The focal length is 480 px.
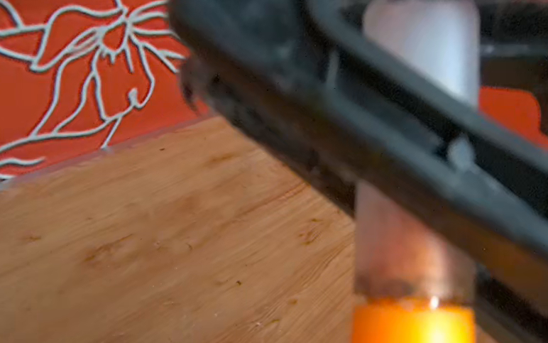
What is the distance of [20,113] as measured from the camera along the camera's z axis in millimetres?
658

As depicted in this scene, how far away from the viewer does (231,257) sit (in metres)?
0.579

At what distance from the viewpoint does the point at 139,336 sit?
0.485 metres

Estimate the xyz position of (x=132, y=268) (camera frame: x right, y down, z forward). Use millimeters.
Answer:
(-142, 100, 554)

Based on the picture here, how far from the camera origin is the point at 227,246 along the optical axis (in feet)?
1.943

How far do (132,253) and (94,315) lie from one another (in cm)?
8.3

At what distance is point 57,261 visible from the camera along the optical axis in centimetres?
55.5

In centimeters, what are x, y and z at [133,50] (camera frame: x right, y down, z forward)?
(-17.5, -14.7, 72.5)

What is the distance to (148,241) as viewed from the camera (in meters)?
0.588

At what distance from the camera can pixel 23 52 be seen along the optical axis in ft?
2.074

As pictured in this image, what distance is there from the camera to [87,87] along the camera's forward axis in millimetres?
701

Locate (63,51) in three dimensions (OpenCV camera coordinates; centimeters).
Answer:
(-23.6, -12.8, 66.2)

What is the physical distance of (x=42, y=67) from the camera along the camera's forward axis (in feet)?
2.146
